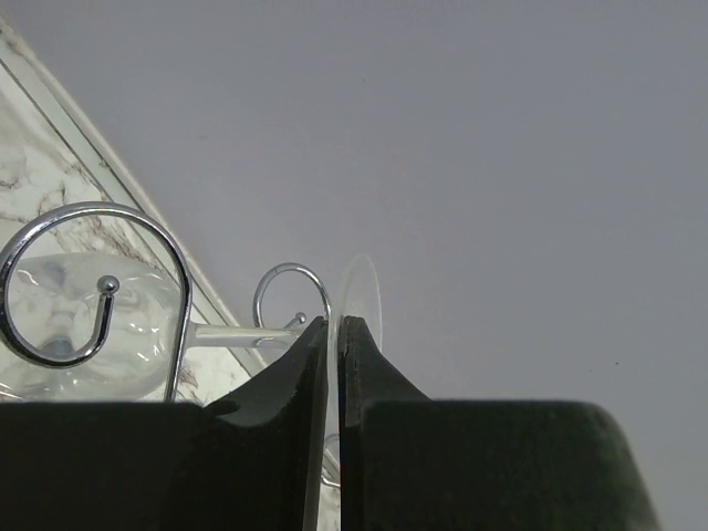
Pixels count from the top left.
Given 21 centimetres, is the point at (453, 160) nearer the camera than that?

No

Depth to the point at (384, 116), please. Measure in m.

0.367 metres

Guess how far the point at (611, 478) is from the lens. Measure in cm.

3.1 centimetres

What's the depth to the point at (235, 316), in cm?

64.4 centimetres

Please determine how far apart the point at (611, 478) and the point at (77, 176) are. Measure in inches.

21.0 inches

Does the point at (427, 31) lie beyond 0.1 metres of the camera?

Yes

